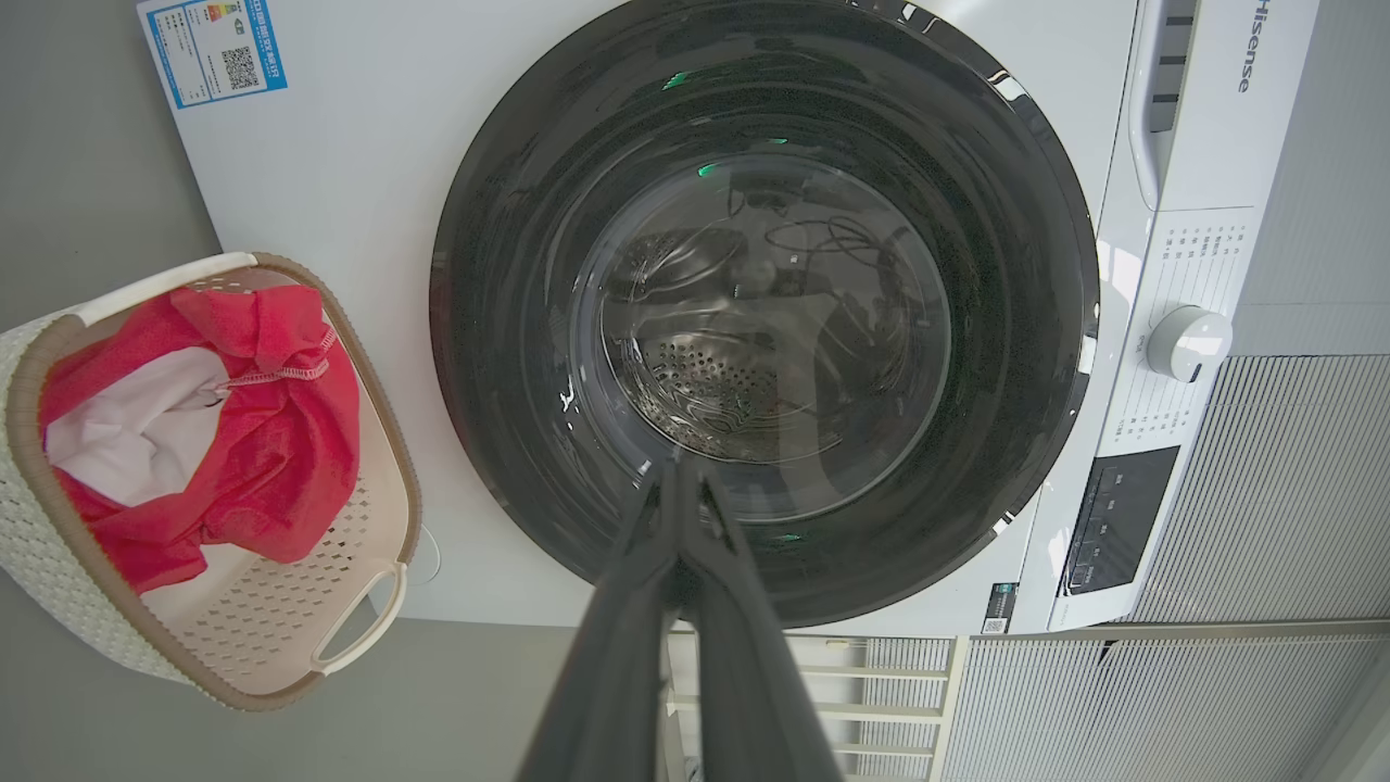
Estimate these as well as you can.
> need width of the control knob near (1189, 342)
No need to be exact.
2 inches
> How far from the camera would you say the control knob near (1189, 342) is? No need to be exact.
14 inches
